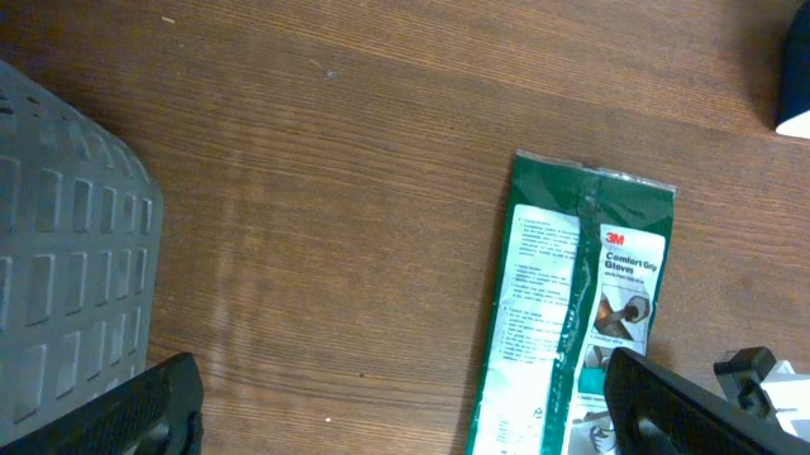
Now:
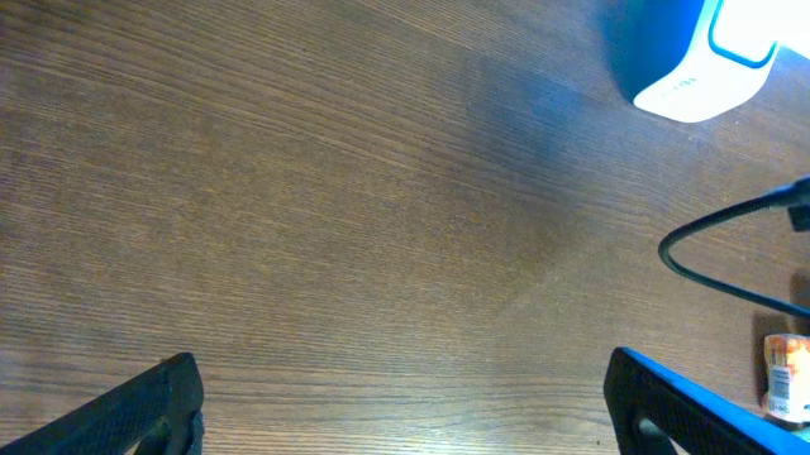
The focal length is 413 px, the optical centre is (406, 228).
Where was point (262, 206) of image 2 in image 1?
[425, 259]
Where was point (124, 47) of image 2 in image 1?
[325, 147]
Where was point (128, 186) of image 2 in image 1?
[333, 249]
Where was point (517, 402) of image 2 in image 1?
hidden
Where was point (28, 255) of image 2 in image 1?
[277, 301]
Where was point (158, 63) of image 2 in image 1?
[347, 156]
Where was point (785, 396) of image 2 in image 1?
out of view
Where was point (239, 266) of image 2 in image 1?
[410, 305]
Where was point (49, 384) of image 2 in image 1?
[295, 388]
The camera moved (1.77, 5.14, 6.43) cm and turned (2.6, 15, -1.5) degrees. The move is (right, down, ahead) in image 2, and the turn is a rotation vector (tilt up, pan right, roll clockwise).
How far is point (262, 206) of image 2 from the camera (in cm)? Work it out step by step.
Match in image 1: (425, 259)
Lens distortion: small
Corrected for the turn = (425, 259) rotated by (-2.6, -15, 1.5) degrees = (314, 278)
Disparity in y = 278 − 206 = 72 px
Pixels from centre = 278 − 228 = 50 px
Depth = (focal length × move down − pixels from centre × move ahead) ÷ disparity = (413 × 5.14 − 50 × 6.43) ÷ 72 = (2122.82 − 321.5) ÷ 72 = 1801.32 ÷ 72 = 25.0 cm
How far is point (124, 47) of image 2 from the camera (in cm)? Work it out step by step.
Match in image 1: (325, 147)
Lens distortion: small
Corrected for the turn = (325, 147) rotated by (-2.6, -15, 1.5) degrees = (207, 156)
Disparity in y = 156 − 47 = 109 px
Pixels from centre = 156 − 228 = -72 px
Depth = (focal length × move down − pixels from centre × move ahead) ÷ disparity = (413 × 5.14 − (-72) × 6.43) ÷ 109 = (2122.82 − (-462.96)) ÷ 109 = 2585.78 ÷ 109 = 23.7 cm
